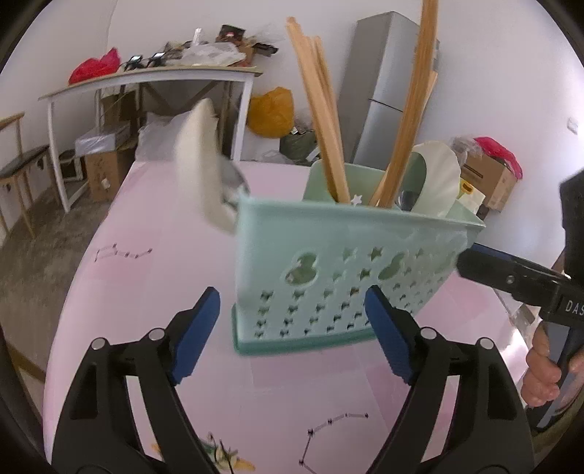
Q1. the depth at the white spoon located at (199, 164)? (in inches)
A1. 3.1 in

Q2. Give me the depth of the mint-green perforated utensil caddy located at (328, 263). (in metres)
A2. 0.111 m

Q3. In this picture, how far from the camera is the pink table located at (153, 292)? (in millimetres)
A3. 184 mm

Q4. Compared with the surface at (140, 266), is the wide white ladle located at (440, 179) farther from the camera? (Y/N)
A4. N

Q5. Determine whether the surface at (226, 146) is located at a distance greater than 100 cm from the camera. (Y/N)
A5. Y

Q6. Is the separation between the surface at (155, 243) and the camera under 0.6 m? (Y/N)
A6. Y

